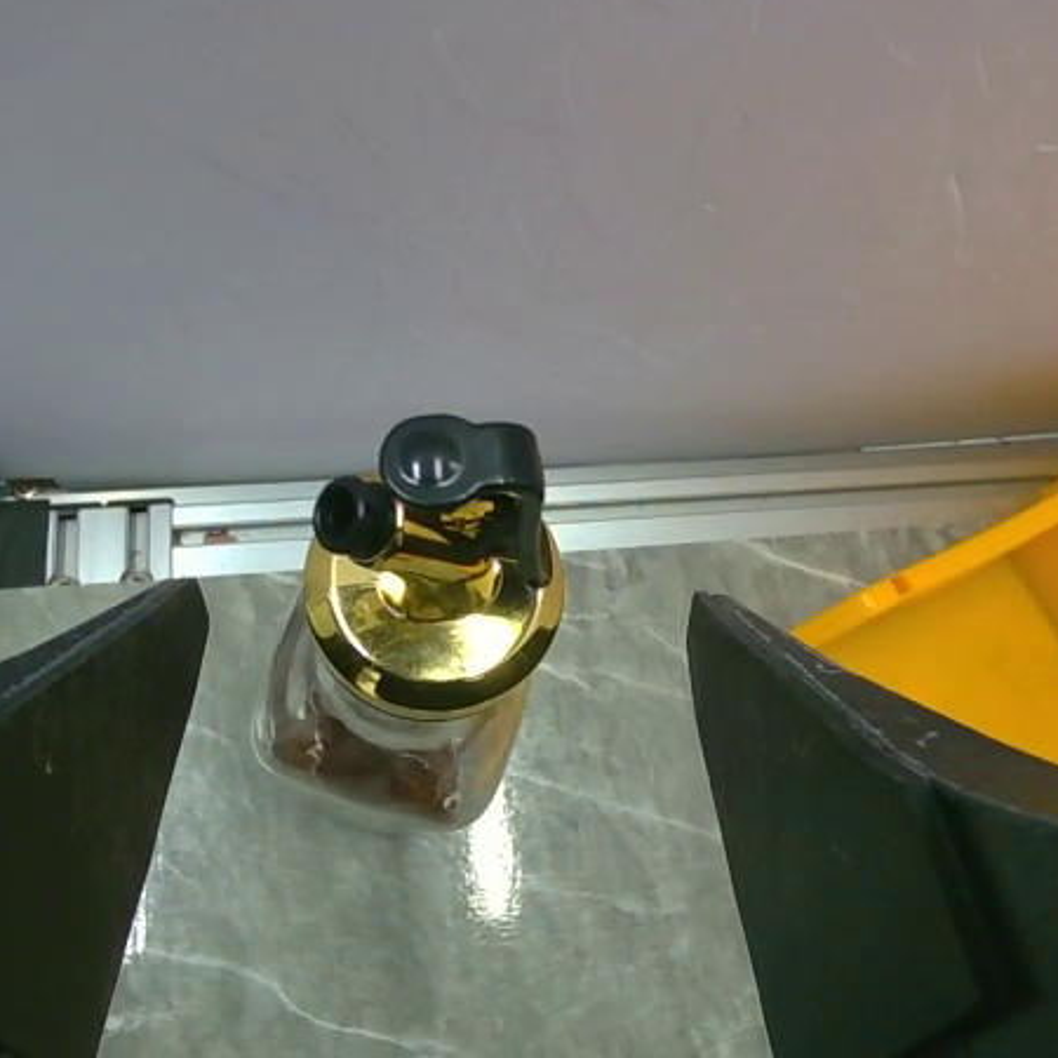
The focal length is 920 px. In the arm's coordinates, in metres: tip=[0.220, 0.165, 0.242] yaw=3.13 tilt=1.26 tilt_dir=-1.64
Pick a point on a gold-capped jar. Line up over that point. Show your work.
Gold-capped jar: pixel (433, 612)
Spot straight below the gripper: (444, 608)
Offset right in the picture ≈ -0.006 m
Offset up in the picture ≈ -0.008 m
Picture right, in the arm's axes = (cos(yaw), sin(yaw)) = (cos(3.13), sin(3.13)) = (-1.000, 0.012)
Picture up, in the arm's axes = (-sin(yaw), cos(yaw)) = (-0.012, -1.000)
Move = offset right * picture right + offset up * picture up = -0.006 * (-1.000, 0.012) + (-0.008) * (-0.012, -1.000) = (0.006, 0.008) m
New position = tip + move = (0.220, 0.165) + (0.006, 0.008) = (0.226, 0.173) m
Distance to move = sqrt(0.006^2 + 0.008^2) = 0.010 m
Lined up before the move (within 0.02 m)? 0.010 < 0.02, so yes
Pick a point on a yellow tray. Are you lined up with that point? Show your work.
Yellow tray: pixel (1049, 612)
Spot straight below the gripper: (444, 608)
Offset right in the picture ≈ 0.313 m
Offset up in the picture ≈ 0.074 m
Picture right, in the arm's axes = (cos(yaw), sin(yaw)) = (cos(3.13), sin(3.13)) = (-1.000, 0.012)
Picture up, in the arm's axes = (-sin(yaw), cos(yaw)) = (-0.012, -1.000)
Move = offset right * picture right + offset up * picture up = 0.313 * (-1.000, 0.012) + 0.074 * (-0.012, -1.000) = (-0.314, -0.070) m
New position = tip + move = (0.220, 0.165) + (-0.314, -0.070) = (-0.094, 0.095) m
Distance to move = sqrt((-0.314)^2 + (-0.070)^2) = 0.322 m
Lined up (within 0.02 m)? 0.322 >= 0.02, so no
